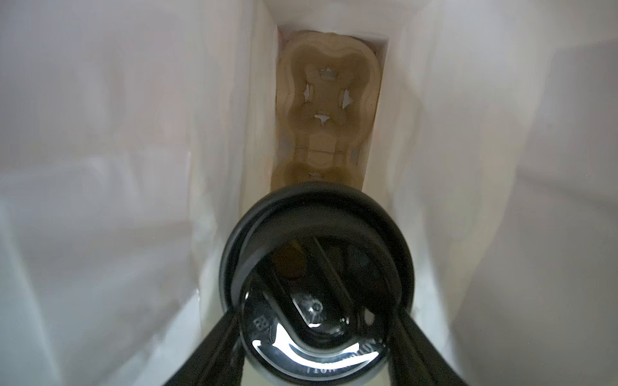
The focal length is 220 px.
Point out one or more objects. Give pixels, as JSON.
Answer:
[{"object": "lidded cup", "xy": [317, 267]}, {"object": "carrier", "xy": [325, 100]}]

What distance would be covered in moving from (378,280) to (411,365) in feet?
0.085

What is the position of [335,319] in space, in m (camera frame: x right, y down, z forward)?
(0.009, 0.049, 0.088)

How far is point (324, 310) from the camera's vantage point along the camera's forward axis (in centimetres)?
8.8

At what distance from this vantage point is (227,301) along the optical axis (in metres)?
0.092

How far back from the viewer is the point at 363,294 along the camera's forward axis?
0.289 feet

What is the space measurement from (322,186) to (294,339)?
0.058 meters

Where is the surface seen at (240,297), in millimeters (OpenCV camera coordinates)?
(-28, 39, 84)

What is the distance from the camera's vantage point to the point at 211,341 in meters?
0.071

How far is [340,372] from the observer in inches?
3.41

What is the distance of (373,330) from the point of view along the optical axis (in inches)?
3.45

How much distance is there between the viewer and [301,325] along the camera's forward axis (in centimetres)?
8.6

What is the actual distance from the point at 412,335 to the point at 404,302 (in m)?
0.020

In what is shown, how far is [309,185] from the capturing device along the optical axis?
0.299ft

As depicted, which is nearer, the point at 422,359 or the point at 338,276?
the point at 422,359

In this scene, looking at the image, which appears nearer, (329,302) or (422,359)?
(422,359)
